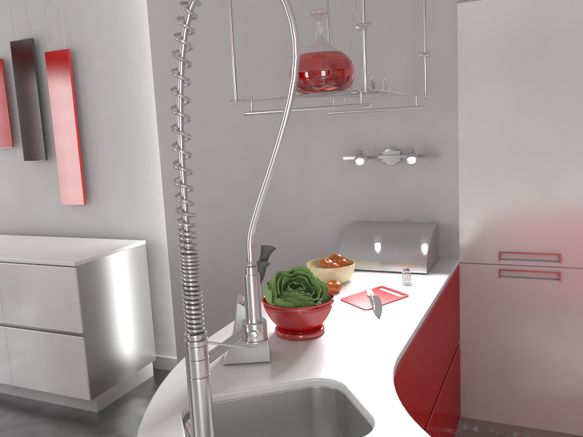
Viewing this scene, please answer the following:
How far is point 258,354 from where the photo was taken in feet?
5.36

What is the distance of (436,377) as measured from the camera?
7.31ft

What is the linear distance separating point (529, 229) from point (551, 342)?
52 centimetres

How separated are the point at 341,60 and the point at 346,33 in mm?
1048

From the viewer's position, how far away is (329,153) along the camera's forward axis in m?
2.91

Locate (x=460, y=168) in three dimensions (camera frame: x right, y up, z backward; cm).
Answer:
(77, 23, -267)

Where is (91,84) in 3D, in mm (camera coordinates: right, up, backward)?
(-1281, 856, -3691)

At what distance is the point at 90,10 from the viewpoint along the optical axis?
11.8 ft

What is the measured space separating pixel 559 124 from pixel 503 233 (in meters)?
0.52

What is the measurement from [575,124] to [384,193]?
865mm

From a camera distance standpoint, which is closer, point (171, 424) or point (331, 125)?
point (171, 424)

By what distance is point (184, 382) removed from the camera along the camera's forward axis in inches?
60.4

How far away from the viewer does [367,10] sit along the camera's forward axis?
2.72 m

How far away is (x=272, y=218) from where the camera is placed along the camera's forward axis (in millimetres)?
3096

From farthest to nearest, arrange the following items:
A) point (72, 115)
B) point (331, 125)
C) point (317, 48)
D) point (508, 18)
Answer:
point (72, 115), point (331, 125), point (508, 18), point (317, 48)

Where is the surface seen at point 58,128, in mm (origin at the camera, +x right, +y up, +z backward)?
(-1531, 589, -3785)

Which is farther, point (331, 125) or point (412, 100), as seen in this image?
point (331, 125)

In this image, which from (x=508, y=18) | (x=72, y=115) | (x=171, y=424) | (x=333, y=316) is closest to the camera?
(x=171, y=424)

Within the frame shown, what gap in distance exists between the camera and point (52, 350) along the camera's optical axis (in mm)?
3256

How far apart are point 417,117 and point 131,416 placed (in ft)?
7.20

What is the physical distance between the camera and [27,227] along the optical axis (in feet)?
13.5

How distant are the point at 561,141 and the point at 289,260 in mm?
1413

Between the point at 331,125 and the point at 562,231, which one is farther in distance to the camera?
the point at 331,125
